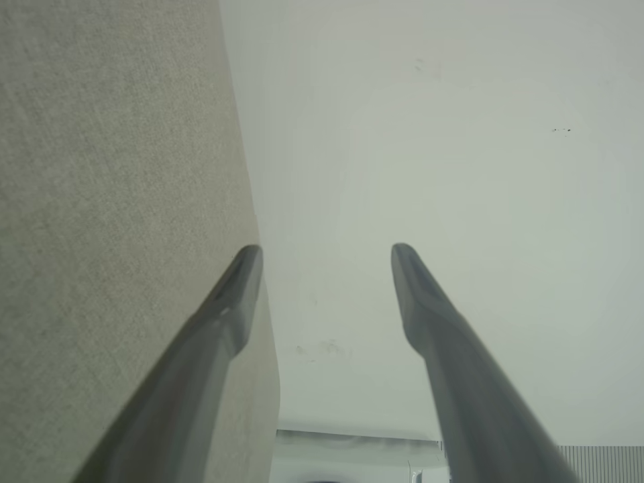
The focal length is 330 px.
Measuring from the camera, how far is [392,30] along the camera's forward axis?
476 mm

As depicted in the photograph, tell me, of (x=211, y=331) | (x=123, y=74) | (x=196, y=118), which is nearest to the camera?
(x=211, y=331)

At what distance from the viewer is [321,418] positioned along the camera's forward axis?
1.155 metres

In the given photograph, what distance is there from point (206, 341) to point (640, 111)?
75.5cm

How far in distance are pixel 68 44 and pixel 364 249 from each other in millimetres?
627

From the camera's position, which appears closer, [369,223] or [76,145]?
[76,145]

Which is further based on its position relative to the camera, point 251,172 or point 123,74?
point 251,172

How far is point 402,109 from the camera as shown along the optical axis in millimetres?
543

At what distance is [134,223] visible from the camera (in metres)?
0.191

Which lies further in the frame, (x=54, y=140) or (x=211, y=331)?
(x=54, y=140)

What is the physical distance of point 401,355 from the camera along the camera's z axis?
3.072ft

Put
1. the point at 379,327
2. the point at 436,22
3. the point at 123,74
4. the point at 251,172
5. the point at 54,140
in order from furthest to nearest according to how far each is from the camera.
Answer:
the point at 379,327 → the point at 251,172 → the point at 436,22 → the point at 123,74 → the point at 54,140

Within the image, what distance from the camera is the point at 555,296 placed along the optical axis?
759mm

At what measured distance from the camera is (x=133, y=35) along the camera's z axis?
18.2cm

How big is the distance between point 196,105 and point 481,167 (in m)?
0.518

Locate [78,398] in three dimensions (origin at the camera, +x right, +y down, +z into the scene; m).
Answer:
(-0.119, 0.077, 0.163)

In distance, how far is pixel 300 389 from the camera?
3.538 feet

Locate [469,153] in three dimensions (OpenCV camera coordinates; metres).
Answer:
(0.267, -0.161, 0.578)

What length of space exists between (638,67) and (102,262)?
2.441 ft

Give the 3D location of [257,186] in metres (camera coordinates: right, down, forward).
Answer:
(-0.128, -0.108, 0.652)

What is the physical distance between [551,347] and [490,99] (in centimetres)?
72.4

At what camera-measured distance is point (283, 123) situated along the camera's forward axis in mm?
573

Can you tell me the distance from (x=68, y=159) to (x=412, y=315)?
160 millimetres
